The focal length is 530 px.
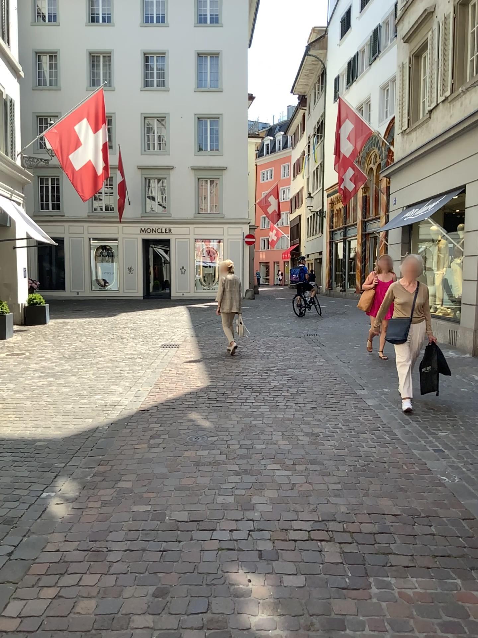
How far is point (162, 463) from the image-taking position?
405 centimetres

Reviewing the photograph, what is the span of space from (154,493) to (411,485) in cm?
178

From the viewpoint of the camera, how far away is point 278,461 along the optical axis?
13.4 feet

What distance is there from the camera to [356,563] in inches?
108

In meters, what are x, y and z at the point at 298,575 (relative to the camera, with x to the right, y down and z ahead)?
(0.29, 1.27, 2.61)

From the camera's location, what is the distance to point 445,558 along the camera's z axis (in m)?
2.81

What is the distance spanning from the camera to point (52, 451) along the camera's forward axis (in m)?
4.37

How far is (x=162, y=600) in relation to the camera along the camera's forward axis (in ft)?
7.97

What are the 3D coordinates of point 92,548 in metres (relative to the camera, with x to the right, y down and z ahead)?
(-0.80, 1.25, 2.88)

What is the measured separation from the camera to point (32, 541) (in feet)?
9.78

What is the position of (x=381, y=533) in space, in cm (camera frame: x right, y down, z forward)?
(81, 124, 305)

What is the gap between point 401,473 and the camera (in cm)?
393

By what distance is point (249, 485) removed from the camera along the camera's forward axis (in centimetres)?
364

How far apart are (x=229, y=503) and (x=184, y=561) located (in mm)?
676
